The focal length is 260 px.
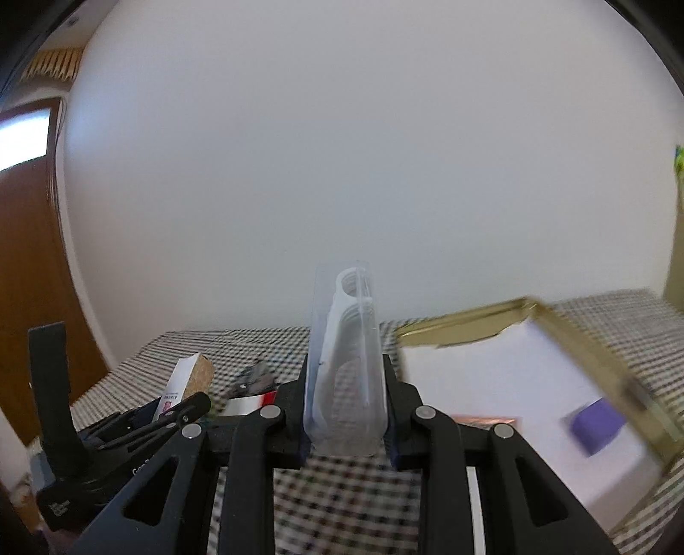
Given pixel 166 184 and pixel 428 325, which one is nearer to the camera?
pixel 428 325

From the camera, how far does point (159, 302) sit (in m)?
0.60

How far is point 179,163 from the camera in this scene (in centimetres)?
41.4

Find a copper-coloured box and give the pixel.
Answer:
(483, 423)

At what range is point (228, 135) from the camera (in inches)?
14.43

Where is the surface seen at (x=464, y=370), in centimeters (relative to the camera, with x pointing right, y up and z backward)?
(12.8, -8.2, -25.7)

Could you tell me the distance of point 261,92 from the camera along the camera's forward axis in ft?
1.05

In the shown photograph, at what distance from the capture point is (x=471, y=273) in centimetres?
36.4

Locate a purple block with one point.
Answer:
(597, 425)

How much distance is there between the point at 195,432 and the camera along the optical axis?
6.1cm

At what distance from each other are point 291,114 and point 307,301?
0.32 meters

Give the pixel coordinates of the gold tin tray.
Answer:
(607, 359)

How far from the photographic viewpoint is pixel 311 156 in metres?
0.35

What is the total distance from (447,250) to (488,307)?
108 mm

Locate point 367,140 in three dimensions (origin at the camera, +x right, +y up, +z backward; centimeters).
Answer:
(3.1, 21.6, -32.5)

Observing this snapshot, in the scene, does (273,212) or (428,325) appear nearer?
(428,325)

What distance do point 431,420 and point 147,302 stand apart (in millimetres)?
824

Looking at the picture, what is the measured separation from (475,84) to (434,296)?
333 mm

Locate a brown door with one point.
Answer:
[34,273]

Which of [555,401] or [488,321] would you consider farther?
[488,321]

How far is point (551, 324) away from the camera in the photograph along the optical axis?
0.749ft
